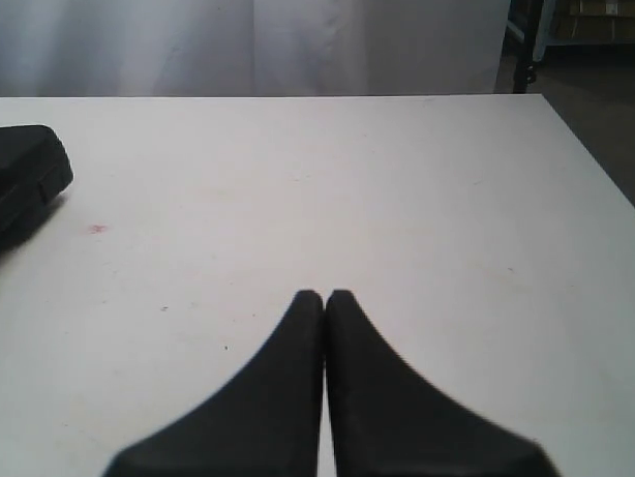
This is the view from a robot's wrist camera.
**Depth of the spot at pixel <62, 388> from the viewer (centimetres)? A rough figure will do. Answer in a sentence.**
The spot at pixel <62, 388> appears at a camera distance of 32 cm.

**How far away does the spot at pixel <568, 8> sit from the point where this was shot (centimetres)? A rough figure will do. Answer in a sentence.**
Measured from the camera, the spot at pixel <568, 8> is 244 cm away.

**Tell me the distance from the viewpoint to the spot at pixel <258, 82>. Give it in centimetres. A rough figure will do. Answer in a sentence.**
The estimated depth of the spot at pixel <258, 82> from the camera is 81 cm.

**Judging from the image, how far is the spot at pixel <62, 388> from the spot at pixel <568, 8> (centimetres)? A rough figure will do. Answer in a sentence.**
Measured point to point, the spot at pixel <62, 388> and the spot at pixel <568, 8> are 280 cm apart.

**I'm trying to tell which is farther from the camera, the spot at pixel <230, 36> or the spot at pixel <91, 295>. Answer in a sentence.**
Between the spot at pixel <230, 36> and the spot at pixel <91, 295>, the more distant from the lens is the spot at pixel <230, 36>.

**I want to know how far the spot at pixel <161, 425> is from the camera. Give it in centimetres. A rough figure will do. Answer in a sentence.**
The distance between the lens and the spot at pixel <161, 425> is 30 cm.

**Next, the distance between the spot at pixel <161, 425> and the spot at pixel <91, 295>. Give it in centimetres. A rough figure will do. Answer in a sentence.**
The distance from the spot at pixel <161, 425> to the spot at pixel <91, 295> is 13 cm.

